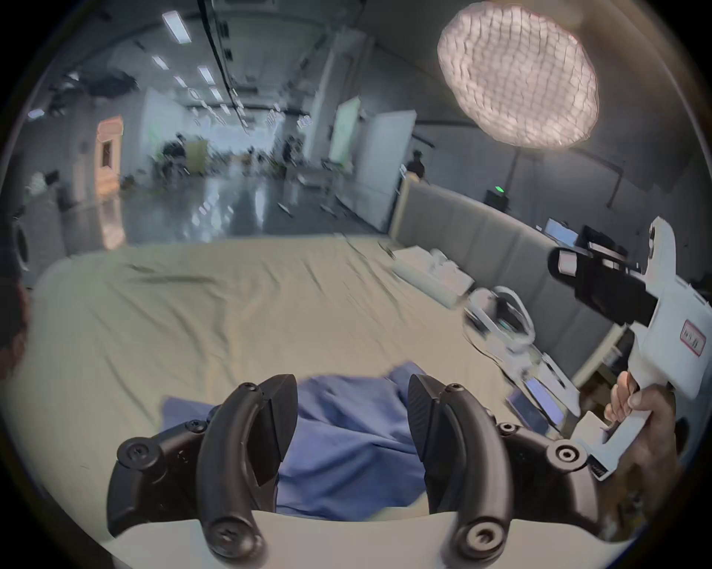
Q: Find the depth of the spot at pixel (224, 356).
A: Its depth is about 0.344 m.
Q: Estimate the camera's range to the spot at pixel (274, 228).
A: I'd estimate 2.479 m.
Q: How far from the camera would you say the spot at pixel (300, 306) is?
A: It's roughly 0.533 m from the lens.
